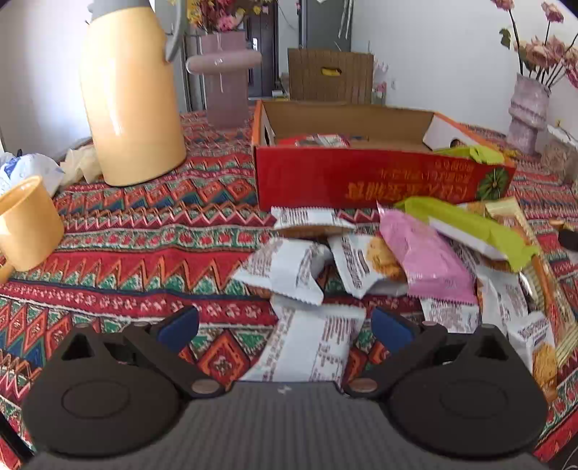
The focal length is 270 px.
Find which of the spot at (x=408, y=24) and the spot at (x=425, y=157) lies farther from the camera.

The spot at (x=408, y=24).

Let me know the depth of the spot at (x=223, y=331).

16.9 cm.

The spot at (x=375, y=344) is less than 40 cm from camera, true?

Yep.

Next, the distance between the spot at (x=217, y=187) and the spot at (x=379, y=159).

18.6 cm.

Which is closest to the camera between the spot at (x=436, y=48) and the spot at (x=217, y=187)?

The spot at (x=217, y=187).

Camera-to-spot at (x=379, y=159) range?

23.4 cm.

